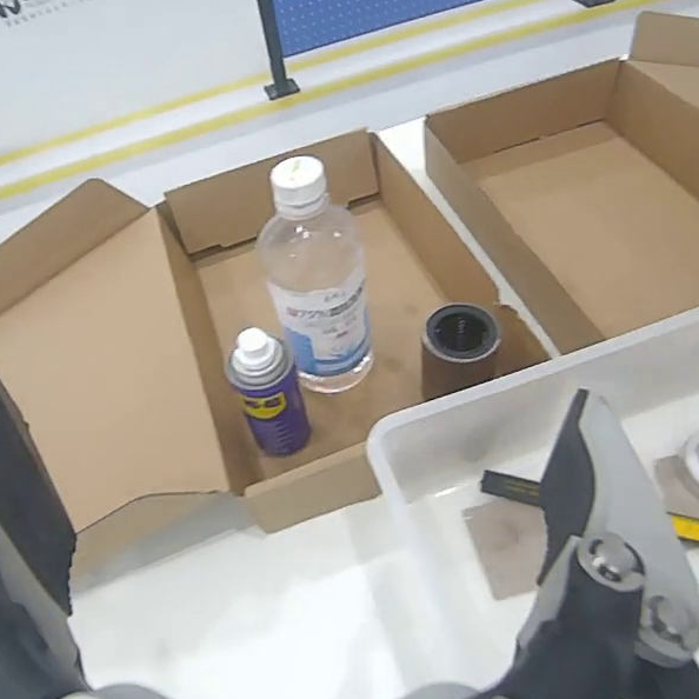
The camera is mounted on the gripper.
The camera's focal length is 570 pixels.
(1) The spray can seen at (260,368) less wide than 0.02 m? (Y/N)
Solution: N.
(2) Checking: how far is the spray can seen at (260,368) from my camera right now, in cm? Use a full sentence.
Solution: In this image, the depth of the spray can seen at (260,368) is roughly 34.6 cm.
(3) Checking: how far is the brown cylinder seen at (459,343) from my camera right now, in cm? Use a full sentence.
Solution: The brown cylinder seen at (459,343) appears at a camera distance of 39.1 cm.
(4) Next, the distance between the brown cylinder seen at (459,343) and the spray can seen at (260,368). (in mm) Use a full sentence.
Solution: The distance of the brown cylinder seen at (459,343) from the spray can seen at (260,368) is about 144 mm.
